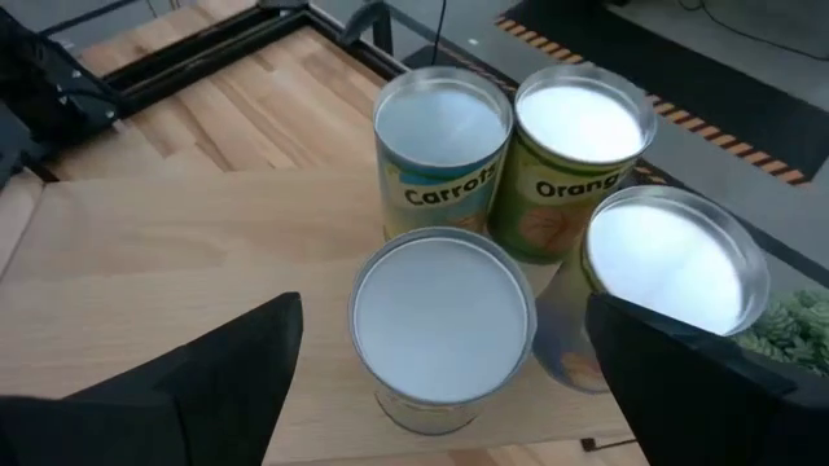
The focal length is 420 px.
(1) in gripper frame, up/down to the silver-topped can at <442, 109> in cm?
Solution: Estimate: 4.1 centimeters up.
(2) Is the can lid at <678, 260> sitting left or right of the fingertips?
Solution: The answer is right.
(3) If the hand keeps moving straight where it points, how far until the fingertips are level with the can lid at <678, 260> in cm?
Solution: Looks like 6.1 centimeters.
